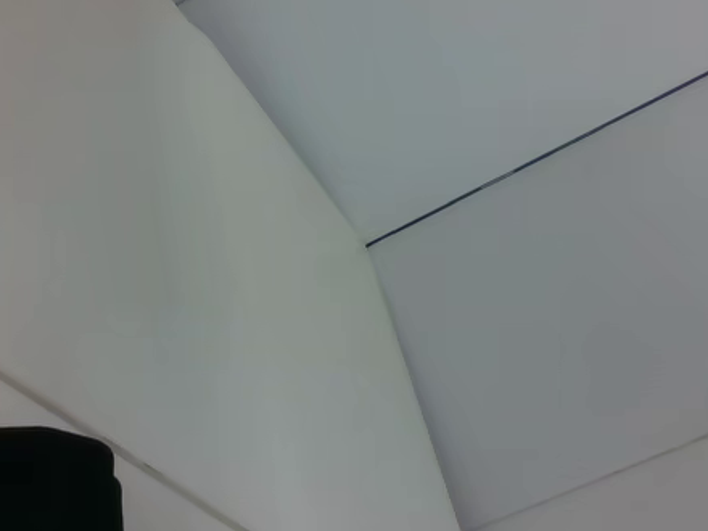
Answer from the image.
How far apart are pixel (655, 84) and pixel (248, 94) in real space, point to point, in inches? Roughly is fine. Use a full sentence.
Pixel (655, 84) and pixel (248, 94) are 18 inches apart.
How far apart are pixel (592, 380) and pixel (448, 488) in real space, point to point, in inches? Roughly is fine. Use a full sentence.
Pixel (592, 380) and pixel (448, 488) are 7 inches apart.
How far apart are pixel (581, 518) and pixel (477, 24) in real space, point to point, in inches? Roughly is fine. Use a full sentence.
Pixel (581, 518) and pixel (477, 24) are 20 inches apart.
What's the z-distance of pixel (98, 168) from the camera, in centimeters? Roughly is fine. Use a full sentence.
The z-distance from the camera to pixel (98, 168) is 57 centimeters.
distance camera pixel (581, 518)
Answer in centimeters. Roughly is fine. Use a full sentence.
The camera is separated from pixel (581, 518) by 97 centimeters.
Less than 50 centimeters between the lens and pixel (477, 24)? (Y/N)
N
